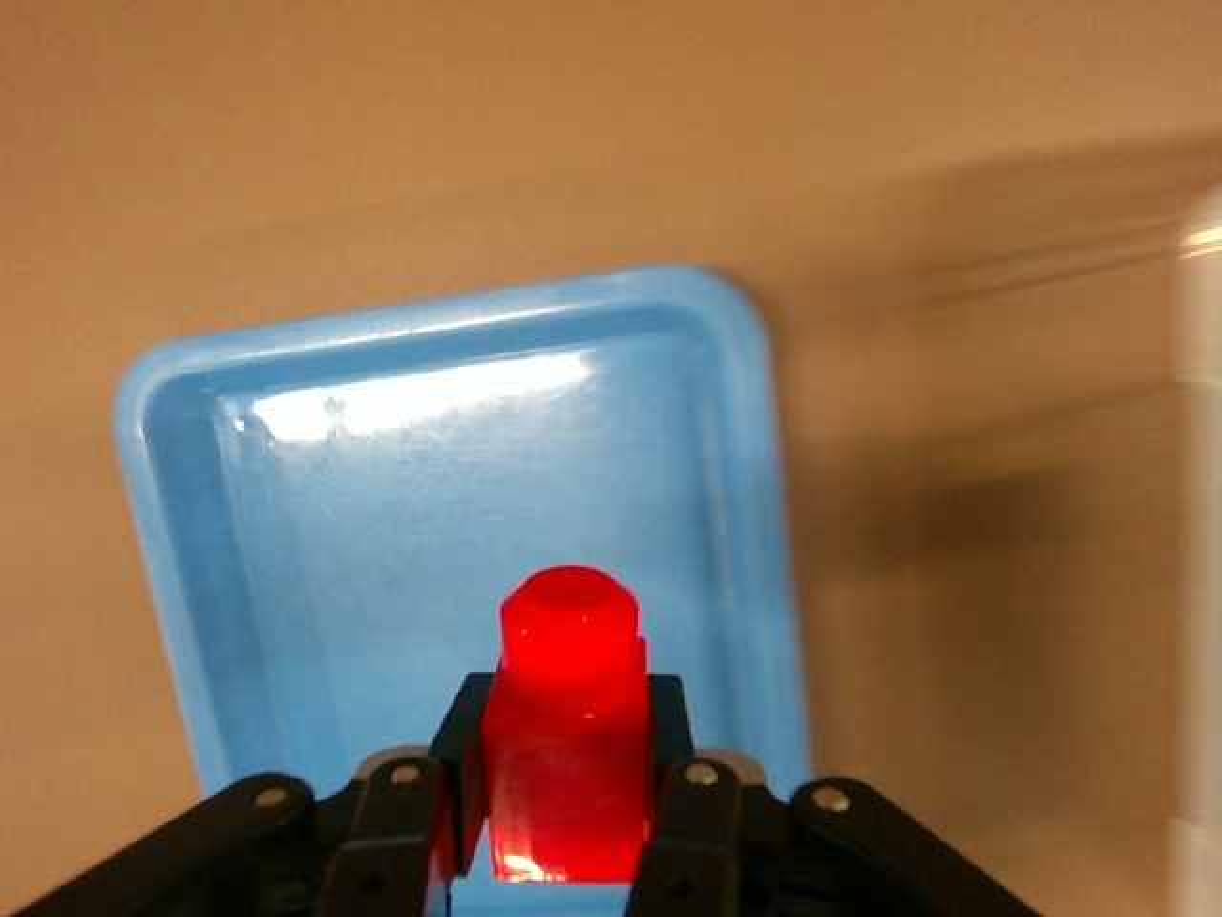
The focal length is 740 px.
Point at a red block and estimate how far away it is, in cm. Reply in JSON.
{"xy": [568, 728], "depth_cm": 13.1}
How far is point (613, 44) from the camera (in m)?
0.276
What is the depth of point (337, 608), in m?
0.323
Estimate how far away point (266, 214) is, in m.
0.298
